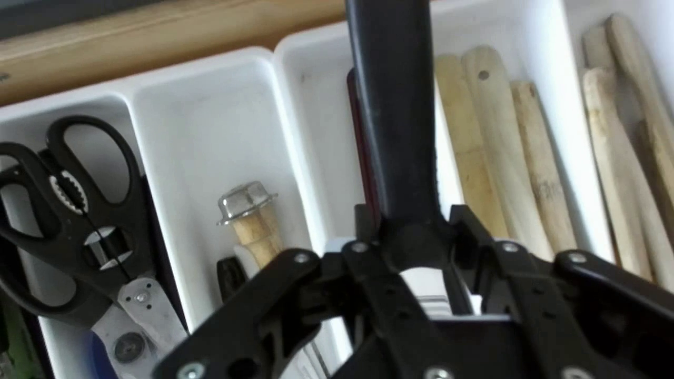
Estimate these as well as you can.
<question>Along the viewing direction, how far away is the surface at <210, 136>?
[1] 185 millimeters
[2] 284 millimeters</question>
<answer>[2]</answer>
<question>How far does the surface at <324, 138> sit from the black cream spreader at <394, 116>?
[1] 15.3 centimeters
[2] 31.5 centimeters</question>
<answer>[1]</answer>
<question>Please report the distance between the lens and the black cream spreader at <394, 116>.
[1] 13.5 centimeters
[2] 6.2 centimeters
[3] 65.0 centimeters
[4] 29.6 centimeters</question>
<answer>[1]</answer>
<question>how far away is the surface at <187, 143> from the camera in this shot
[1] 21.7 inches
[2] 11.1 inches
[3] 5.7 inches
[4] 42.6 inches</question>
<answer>[2]</answer>
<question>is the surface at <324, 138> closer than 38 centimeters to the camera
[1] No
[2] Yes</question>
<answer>[2]</answer>
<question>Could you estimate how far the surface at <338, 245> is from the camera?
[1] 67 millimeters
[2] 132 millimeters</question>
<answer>[2]</answer>
